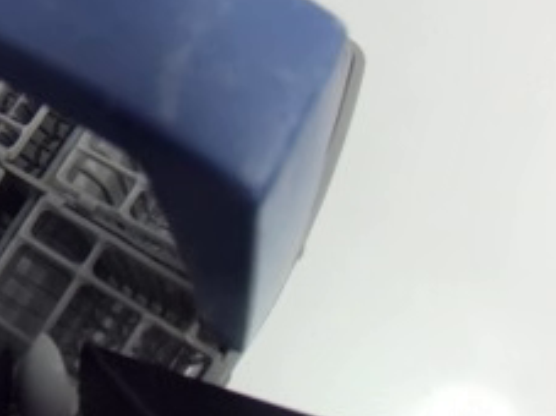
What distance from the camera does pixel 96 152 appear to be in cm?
12.3

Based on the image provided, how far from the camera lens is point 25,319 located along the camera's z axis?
113mm

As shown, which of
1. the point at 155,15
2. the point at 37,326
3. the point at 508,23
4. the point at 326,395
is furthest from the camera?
the point at 508,23

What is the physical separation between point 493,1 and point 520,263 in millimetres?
156

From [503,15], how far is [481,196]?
12.1cm

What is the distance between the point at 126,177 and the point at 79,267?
2.4 cm

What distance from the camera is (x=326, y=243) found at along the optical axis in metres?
0.253

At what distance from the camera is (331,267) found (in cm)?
25.0

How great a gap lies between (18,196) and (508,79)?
275 millimetres

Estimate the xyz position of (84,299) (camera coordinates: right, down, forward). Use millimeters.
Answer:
(-42, 20, 115)

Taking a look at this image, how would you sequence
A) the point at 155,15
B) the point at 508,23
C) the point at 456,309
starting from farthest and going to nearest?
the point at 508,23 > the point at 456,309 > the point at 155,15

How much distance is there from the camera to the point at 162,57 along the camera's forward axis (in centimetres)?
3.4

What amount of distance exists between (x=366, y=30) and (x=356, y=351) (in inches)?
6.40

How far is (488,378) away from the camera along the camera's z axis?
24.8cm

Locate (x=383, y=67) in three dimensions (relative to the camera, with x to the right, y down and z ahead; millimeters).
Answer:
(59, -71, 286)

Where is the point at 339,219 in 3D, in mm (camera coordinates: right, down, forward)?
(29, 5, 257)

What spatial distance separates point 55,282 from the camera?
4.55 inches

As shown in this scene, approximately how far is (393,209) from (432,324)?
56 mm

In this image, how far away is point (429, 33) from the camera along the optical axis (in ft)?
0.979

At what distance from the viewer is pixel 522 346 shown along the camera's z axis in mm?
255

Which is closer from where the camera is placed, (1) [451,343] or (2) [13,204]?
(2) [13,204]
